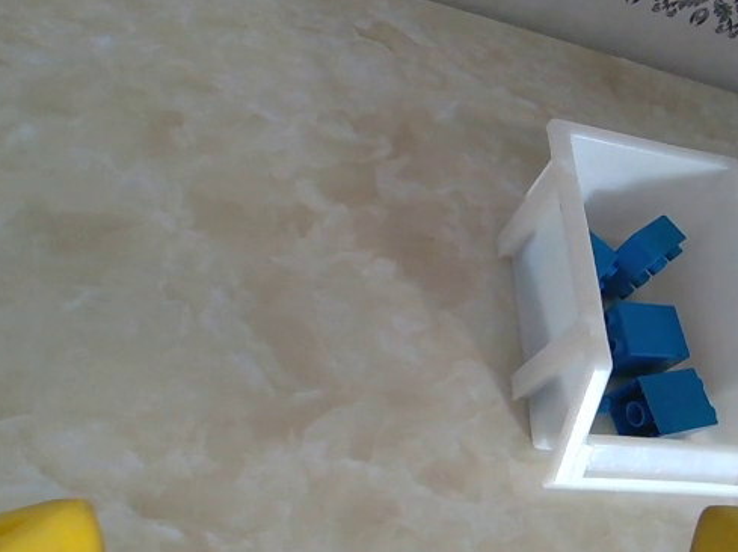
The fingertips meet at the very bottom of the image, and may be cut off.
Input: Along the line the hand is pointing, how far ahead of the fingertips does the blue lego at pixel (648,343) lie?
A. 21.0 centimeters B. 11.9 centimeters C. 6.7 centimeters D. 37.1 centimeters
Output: A. 21.0 centimeters
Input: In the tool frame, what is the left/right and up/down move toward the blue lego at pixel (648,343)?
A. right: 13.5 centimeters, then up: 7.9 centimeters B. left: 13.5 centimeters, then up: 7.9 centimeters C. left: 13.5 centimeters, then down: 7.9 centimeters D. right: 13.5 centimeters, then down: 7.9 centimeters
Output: D. right: 13.5 centimeters, then down: 7.9 centimeters
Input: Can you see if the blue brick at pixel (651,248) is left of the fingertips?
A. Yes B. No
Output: B. No
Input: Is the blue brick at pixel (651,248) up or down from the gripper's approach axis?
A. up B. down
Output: B. down
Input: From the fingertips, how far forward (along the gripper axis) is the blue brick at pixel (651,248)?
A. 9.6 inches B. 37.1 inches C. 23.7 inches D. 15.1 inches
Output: A. 9.6 inches
